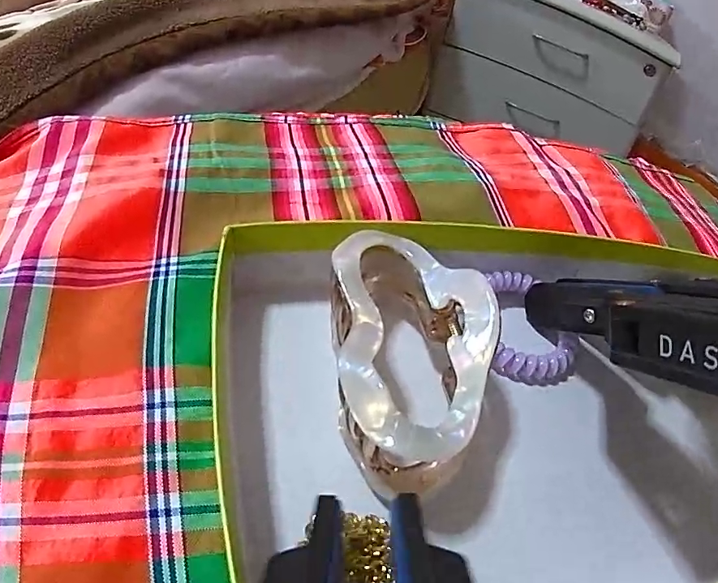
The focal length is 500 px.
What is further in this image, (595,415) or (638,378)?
(638,378)

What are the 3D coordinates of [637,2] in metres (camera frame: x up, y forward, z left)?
(0.613, 0.771, -0.543)

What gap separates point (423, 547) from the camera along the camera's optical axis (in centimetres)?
9.1

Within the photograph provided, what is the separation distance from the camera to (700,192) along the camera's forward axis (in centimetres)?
38.4

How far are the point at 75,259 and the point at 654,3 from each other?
118.6cm

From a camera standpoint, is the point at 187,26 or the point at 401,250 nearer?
the point at 401,250

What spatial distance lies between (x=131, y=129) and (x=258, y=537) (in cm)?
23.0

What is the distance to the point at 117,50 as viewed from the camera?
1.237ft

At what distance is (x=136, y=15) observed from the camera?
39.8 cm

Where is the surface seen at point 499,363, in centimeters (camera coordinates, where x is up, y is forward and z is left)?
(-2.6, 17.9, -5.2)

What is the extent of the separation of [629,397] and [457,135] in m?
0.201

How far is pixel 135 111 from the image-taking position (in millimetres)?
371

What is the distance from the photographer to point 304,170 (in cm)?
24.9

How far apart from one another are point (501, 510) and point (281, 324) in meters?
0.099

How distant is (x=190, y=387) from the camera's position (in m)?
0.154

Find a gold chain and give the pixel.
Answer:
(367,554)

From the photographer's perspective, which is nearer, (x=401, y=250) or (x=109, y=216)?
(x=401, y=250)

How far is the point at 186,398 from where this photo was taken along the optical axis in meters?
0.151
